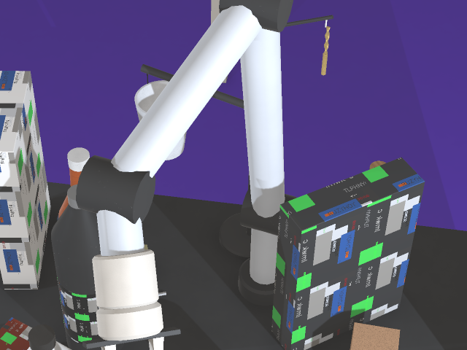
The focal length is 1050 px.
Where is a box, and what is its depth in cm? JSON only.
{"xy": [21, 184], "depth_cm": 149.5}
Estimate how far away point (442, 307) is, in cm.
162.9
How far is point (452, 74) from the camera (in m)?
3.50
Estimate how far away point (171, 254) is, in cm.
169.7
